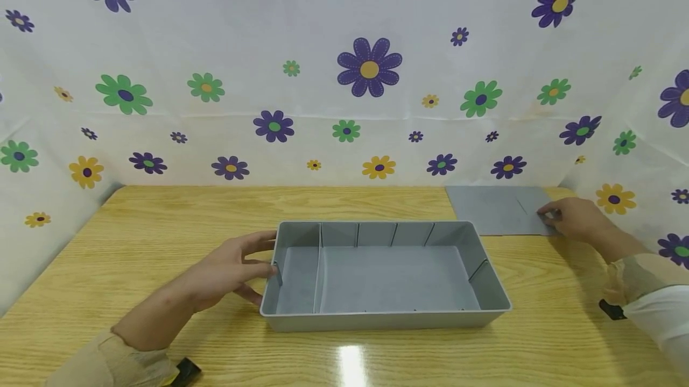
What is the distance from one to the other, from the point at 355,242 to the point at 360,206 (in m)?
0.11

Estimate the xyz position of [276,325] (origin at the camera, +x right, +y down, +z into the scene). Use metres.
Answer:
(-0.109, 0.201, 0.376)

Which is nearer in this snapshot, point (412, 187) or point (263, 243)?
point (263, 243)

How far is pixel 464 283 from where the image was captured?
44.1 cm

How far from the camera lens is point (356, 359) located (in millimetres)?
355

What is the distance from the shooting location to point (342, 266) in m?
0.45

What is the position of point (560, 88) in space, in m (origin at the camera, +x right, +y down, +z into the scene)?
(0.352, -0.200, 0.472)

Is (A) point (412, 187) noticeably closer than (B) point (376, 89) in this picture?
No

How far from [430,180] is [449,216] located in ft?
0.33

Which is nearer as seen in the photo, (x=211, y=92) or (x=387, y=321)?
(x=387, y=321)

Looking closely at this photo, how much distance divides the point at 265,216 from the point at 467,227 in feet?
1.21

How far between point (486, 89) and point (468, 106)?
0.133 feet

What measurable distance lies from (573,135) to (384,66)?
0.40 metres

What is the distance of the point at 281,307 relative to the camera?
40.5 cm

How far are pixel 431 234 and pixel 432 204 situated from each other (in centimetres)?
11.7

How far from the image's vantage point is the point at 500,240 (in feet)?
1.69

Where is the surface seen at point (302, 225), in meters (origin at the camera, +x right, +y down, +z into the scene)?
(-0.085, 0.058, 0.438)

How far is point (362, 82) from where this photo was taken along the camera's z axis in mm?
438

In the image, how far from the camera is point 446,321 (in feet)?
1.30

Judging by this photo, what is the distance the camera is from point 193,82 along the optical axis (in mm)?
427

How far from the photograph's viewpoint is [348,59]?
16.25 inches
